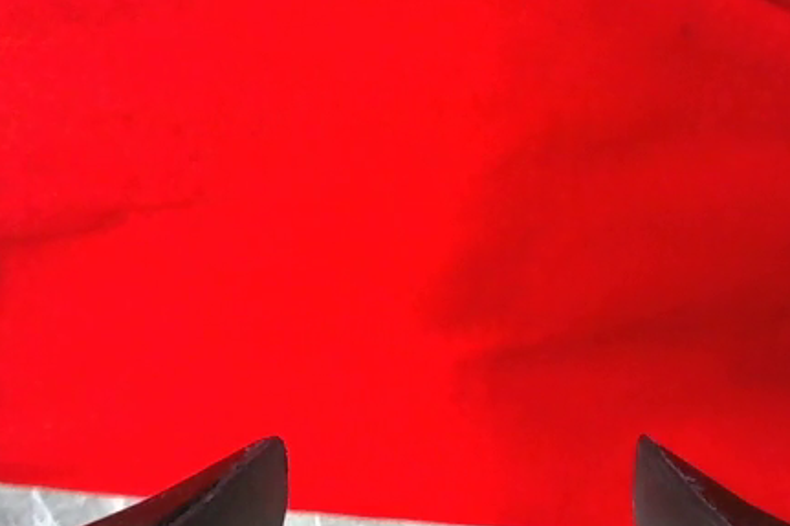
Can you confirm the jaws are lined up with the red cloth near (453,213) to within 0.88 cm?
No
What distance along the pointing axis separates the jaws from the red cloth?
6 cm
